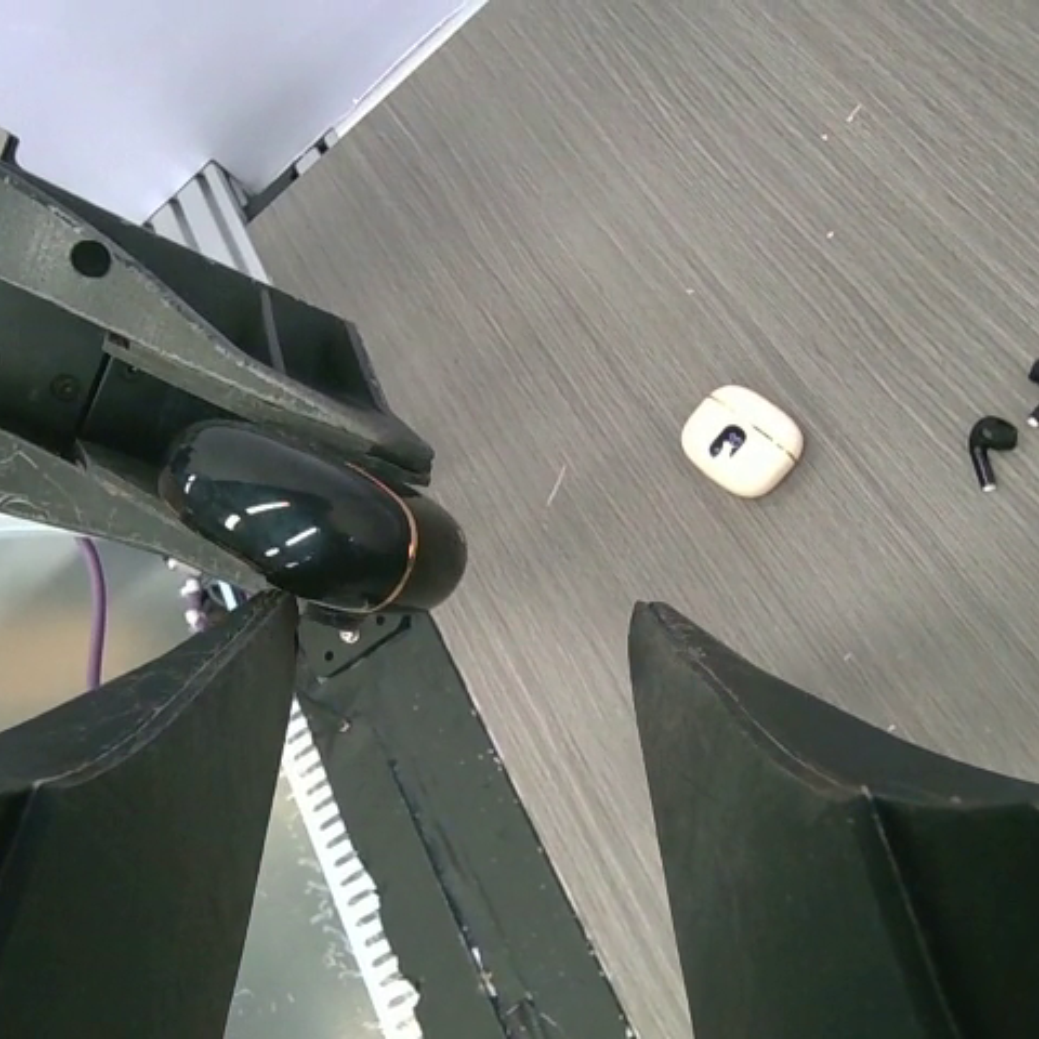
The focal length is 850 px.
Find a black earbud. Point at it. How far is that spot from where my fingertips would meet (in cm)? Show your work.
Where the fingertips would meet: at (459, 621), depth ≈ 14.9 cm
Black earbud: at (994, 433), depth ≈ 36.0 cm
Ahead = object depth - fingertip depth = 36.0 - 14.9 = 21.1 cm
Right of the fingertips ≈ 22.5 cm
Down from the fingertips ≈ -5.4 cm
Straight-line distance = √(ahead² + right² + down²) = √(21.1² + 22.5² + (-5.4)²) = 31.3 cm
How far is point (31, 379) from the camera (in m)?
0.194
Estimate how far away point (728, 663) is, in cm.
10.9
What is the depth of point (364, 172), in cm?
57.6
